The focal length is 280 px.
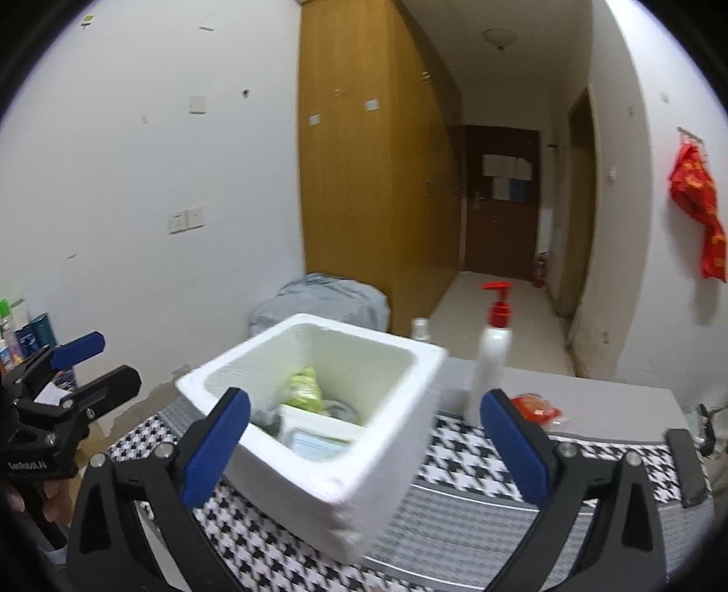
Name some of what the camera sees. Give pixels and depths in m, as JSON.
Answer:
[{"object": "packet", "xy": [303, 387], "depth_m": 0.284}, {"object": "flat pack", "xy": [319, 440], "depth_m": 0.222}, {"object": "foam box", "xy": [346, 474], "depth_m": 0.131}, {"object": "wrapped snack", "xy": [535, 406], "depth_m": 0.335}, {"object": "table", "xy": [478, 515], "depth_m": 0.222}, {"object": "pump bottle", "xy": [492, 360], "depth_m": 0.306}]

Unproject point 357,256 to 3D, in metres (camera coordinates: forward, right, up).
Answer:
(1.536, -0.040, 0.299)

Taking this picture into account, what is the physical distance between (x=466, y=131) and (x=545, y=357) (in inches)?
117.86

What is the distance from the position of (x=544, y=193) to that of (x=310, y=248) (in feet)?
10.155

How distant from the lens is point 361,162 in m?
1.306

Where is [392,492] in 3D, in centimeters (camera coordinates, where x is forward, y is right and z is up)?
(19.5, 2.3, -15.1)

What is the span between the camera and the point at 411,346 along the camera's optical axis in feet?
0.832

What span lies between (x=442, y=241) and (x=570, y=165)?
5.144ft

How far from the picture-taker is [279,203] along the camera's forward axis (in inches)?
56.01

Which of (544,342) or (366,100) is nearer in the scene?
(366,100)

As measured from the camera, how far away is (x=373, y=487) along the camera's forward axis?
0.148m

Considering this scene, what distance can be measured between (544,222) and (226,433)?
392.5 centimetres

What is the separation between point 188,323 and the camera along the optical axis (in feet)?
3.461

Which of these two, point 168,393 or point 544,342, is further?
point 544,342

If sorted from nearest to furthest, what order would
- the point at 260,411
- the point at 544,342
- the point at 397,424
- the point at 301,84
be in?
1. the point at 397,424
2. the point at 260,411
3. the point at 301,84
4. the point at 544,342

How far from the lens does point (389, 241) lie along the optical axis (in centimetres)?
141.0

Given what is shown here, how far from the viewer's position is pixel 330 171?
1401 millimetres

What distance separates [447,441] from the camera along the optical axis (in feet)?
1.083
